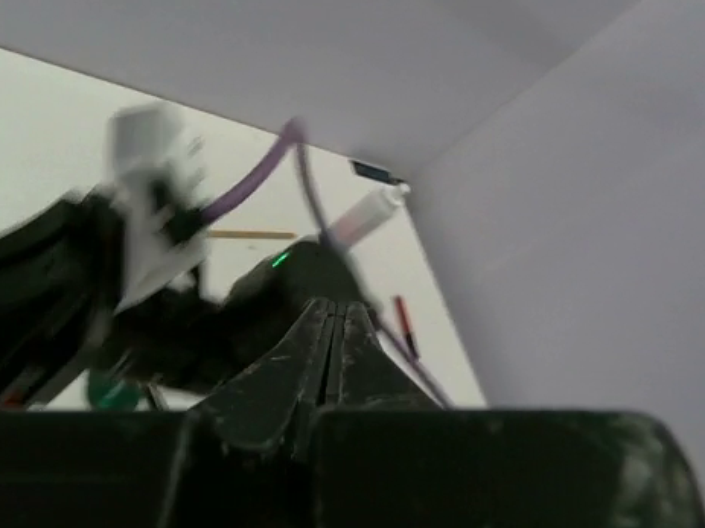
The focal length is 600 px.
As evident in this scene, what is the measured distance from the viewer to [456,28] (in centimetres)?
83.7

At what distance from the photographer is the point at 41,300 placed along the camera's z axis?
0.800 ft

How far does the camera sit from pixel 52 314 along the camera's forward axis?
247 mm

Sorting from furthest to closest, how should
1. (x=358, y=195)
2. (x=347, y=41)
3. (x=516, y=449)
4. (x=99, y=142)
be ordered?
(x=358, y=195), (x=347, y=41), (x=99, y=142), (x=516, y=449)

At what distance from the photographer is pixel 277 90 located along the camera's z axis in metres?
0.841

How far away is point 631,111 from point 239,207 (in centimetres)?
60.7

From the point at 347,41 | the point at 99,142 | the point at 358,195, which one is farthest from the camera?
the point at 358,195

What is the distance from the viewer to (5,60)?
2.089 feet

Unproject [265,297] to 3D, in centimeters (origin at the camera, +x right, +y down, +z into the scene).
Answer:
(-4.2, 1.6, 28.8)

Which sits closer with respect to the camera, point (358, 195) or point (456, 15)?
point (456, 15)

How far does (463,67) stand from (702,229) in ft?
1.373

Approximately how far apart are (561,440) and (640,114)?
0.985 m

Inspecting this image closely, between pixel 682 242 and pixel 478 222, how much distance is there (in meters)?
0.333

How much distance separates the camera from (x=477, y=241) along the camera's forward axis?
105.7 cm

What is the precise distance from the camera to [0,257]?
255mm

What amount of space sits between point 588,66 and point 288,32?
0.506 m

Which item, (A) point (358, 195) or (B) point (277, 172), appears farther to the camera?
(A) point (358, 195)

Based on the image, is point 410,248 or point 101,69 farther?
point 410,248

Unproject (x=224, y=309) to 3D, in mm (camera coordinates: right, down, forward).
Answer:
(-65, 23, 308)

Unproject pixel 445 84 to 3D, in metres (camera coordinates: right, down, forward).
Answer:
(0.148, -0.286, 0.943)

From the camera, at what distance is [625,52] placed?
2.995 ft

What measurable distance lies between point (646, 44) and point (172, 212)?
2.932 ft

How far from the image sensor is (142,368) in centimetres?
28.9
